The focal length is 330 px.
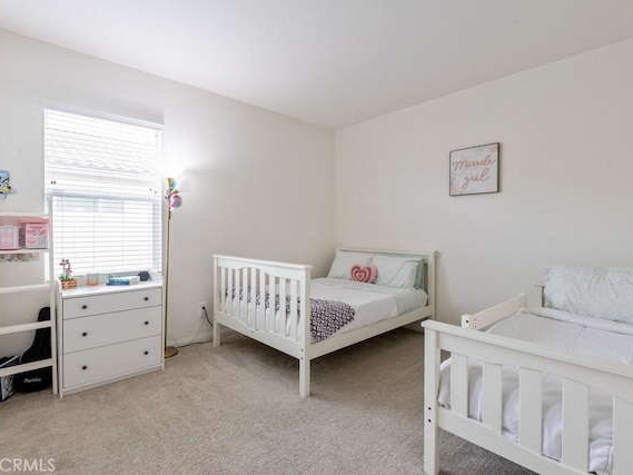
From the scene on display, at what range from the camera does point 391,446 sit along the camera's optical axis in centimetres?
157

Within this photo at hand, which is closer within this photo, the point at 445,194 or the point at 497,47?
the point at 497,47

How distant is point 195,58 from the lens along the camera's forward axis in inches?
95.7

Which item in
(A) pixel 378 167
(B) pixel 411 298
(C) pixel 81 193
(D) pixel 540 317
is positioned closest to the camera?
(D) pixel 540 317

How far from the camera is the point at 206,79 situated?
110 inches

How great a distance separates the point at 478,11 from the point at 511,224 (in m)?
1.61

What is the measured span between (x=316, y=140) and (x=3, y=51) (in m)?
2.69

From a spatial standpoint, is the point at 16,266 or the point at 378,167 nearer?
the point at 16,266

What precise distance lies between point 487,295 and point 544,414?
6.16 feet

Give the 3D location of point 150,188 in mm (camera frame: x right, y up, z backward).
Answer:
(-1383, 411, -2766)

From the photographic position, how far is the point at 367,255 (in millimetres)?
3553

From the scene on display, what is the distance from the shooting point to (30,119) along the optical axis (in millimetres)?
2230

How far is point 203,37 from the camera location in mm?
2158

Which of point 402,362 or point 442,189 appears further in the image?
point 442,189

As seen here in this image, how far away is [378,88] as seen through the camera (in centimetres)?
289

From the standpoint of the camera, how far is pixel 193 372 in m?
2.40

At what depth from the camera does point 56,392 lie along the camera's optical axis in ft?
6.81

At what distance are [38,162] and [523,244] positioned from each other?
11.9 feet

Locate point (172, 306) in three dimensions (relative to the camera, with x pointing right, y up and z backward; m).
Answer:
(-1.24, -0.60, -2.87)

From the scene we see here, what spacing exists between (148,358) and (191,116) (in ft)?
6.68

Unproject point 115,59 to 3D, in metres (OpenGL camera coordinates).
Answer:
(-1.52, 1.34, -2.50)

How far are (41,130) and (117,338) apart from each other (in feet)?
4.93

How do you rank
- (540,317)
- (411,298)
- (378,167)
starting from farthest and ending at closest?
(378,167) > (411,298) > (540,317)
